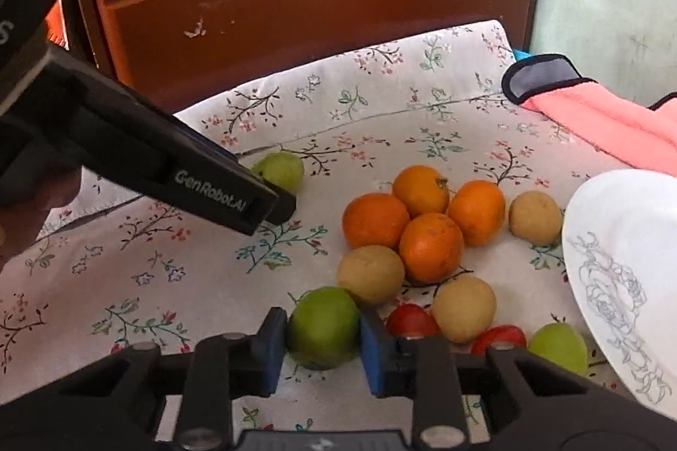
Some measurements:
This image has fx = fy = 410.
Query: Distance of the white plate seen at column 650, row 247 from the lens? Report lengths in meters. Round it. Answer in a sentence.
Result: Along the camera's viewing axis, the white plate seen at column 650, row 247 is 0.18 m out.
Query: open gripper how much for the orange seen at column 432, row 244? Report lengths in meters. Round it. Answer in a sentence.
Result: The physical width of the orange seen at column 432, row 244 comes out to 0.03 m.
Query: Find the distance between the pink cloth seen at column 595, row 117 and the white plate seen at column 650, row 247. Report lengths in meters. Round it. Answer in a sentence.
Result: The vector from the pink cloth seen at column 595, row 117 to the white plate seen at column 650, row 247 has a length of 0.13 m.
Query: Order the green fruit seen at column 324, row 322 and the orange seen at column 432, row 244 by distance to the camera: which is closest? Answer in a sentence.
Result: Comparing how far the green fruit seen at column 324, row 322 and the orange seen at column 432, row 244 are from the camera, the nearer is the green fruit.
